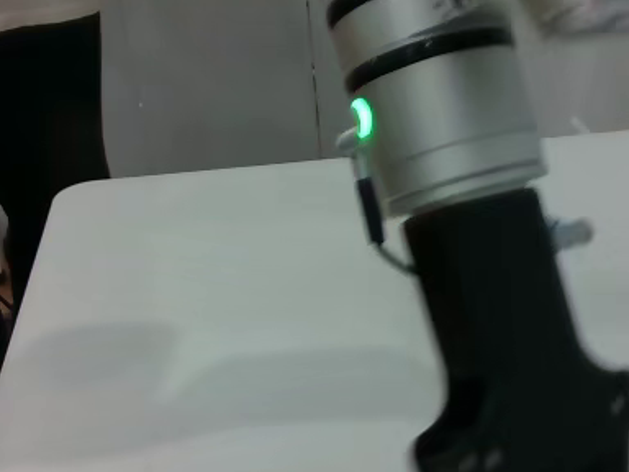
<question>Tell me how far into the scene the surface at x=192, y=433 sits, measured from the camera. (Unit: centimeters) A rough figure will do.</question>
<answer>46 centimeters</answer>
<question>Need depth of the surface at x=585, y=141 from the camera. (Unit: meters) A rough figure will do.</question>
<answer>0.74 meters</answer>
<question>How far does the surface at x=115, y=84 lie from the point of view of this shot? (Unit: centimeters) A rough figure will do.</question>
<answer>180 centimeters</answer>
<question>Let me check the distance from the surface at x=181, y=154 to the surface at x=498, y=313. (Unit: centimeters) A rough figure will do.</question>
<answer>158 centimeters</answer>
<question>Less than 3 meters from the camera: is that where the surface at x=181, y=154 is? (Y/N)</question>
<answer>Y</answer>
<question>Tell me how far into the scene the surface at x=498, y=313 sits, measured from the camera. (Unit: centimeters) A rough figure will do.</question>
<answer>31 centimeters</answer>
